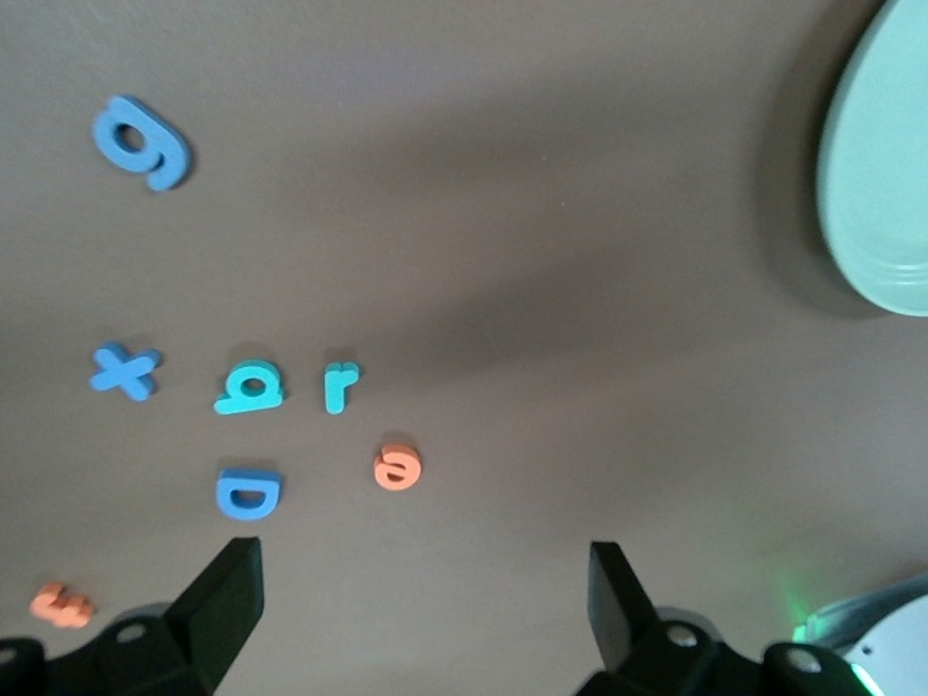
My hand camera: how far up or down to the green plate located at (883, 189) from my aim?
[A] 13 cm down [B] 13 cm up
Answer: B
Relative to my gripper, is the green plate located at (883, 189) on the left or the right?
[A] left [B] right
Answer: B
How far does the arm still need to advance before the fingertips are even with the green plate located at (883, 189)?
[A] 14 cm [B] 27 cm
Answer: A
